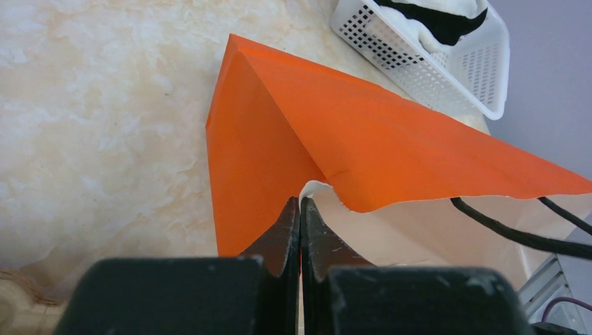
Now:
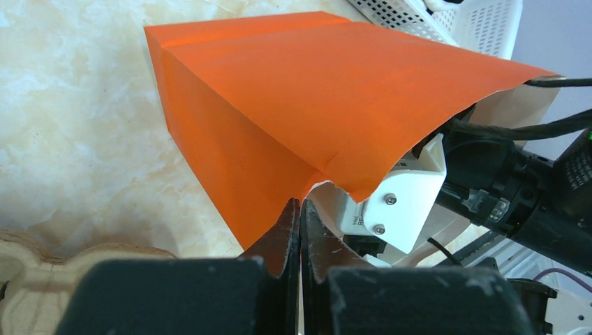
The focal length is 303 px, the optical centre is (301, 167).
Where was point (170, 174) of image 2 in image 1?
[178, 209]
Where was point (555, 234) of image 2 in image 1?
moved
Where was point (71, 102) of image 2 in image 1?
[80, 135]
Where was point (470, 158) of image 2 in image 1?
moved
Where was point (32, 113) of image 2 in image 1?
[39, 145]
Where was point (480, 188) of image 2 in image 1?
moved
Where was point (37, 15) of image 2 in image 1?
[55, 52]
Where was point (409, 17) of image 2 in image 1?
[409, 57]
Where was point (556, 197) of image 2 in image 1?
moved
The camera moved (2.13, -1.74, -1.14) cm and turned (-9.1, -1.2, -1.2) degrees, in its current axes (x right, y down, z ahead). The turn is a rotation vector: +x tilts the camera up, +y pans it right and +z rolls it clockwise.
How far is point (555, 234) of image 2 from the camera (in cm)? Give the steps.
Match in image 1: it moved, so can't triangulate
Depth by eye ≈ 16.5 cm
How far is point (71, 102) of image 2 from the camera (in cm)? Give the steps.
Match in image 1: (80, 135)
Lens distortion: small
Corrected for the turn = (80, 135) rotated by (9.1, 1.2, 1.2) degrees = (84, 81)
Shift in y = 81 - 102 = -21 px
Pixels from centre = 81 - 167 = -86 px
Depth = (focal length · move down - pixels from centre · move ahead) / shift = (303 · (-1.74) - (-86) · (-1.14)) / (-21) = (-527.22 - 98.04) / (-21) = -625.26 / (-21) = 29.8 cm
